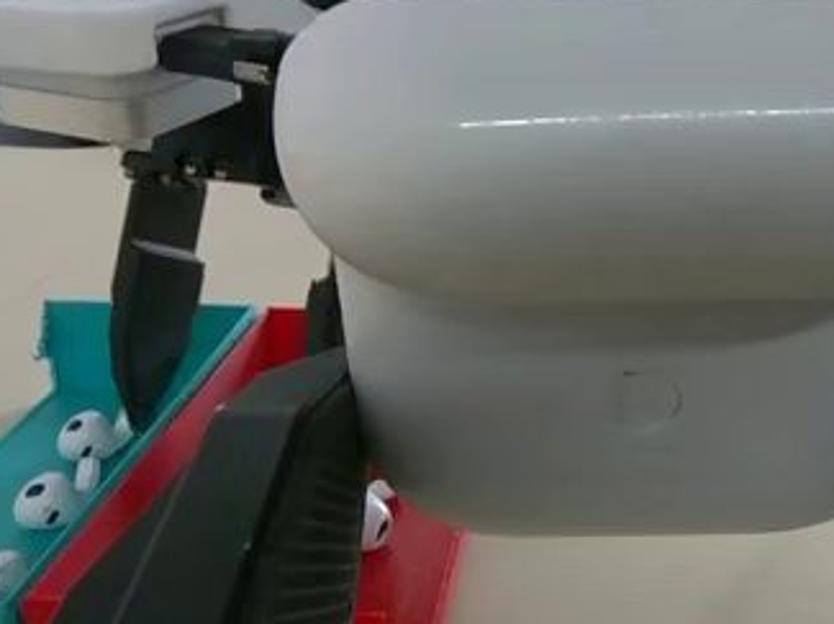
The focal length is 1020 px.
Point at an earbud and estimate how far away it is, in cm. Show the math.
Position in the image: (44, 507)
Edges: (17, 518), (74, 489)
Span in the image = sqrt((74 - 17)**2 + (518 - 489)**2) = 64 px
Real span ~ 1.8 cm
Distance from the camera = focal length * real span / span in the image = 1020 * 1.8 / 64 = 28.7 cm
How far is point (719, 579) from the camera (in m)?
0.28
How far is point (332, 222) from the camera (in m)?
0.08
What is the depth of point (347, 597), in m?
0.09
